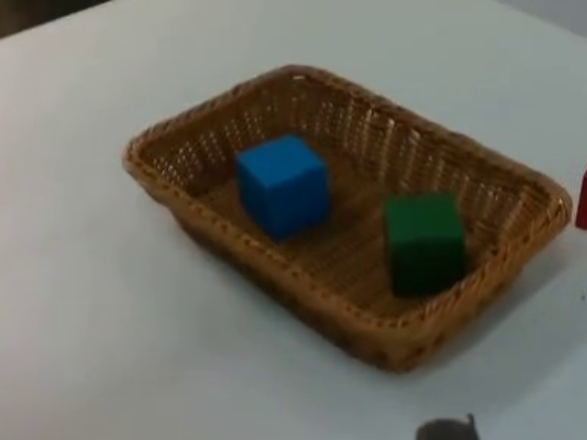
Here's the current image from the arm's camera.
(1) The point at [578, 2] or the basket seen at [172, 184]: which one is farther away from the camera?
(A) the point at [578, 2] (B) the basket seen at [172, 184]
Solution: A
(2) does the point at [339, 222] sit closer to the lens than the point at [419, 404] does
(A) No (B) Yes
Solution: A
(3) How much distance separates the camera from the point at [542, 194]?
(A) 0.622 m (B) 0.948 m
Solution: A
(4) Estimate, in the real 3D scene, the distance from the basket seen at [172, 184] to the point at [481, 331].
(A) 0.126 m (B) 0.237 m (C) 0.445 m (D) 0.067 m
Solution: B
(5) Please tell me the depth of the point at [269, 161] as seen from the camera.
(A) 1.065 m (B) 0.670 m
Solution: B
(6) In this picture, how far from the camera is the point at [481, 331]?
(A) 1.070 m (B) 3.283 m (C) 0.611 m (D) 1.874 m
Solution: C
